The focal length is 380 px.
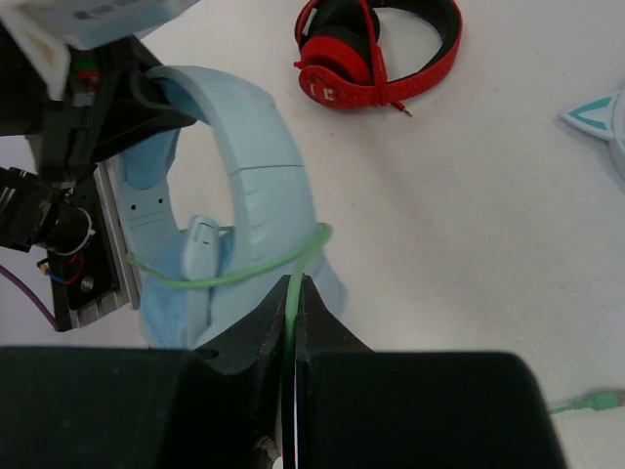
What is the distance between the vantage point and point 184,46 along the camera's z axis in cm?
57.1

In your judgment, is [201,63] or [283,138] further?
[201,63]

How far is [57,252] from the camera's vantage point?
483 millimetres

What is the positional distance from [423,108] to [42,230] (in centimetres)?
44.8

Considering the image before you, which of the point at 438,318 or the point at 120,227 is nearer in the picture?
the point at 438,318

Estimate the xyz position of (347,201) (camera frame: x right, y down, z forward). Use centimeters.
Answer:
(3.8, -4.2, 42.1)

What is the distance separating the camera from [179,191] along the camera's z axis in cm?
49.2

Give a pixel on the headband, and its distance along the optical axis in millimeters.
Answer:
(259, 166), 184 millimeters

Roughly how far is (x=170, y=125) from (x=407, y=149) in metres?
0.27

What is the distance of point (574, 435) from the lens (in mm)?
304

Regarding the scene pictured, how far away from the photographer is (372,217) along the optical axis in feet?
1.34

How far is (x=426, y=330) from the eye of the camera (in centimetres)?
35.9

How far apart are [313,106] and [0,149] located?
0.54 metres

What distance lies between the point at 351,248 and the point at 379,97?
0.529ft

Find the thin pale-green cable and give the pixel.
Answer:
(244,274)

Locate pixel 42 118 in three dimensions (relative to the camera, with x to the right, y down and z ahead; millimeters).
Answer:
(-119, -53, 166)

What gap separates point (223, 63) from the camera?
0.54 m

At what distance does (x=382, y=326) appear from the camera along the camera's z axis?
372 mm

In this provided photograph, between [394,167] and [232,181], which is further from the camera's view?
[394,167]
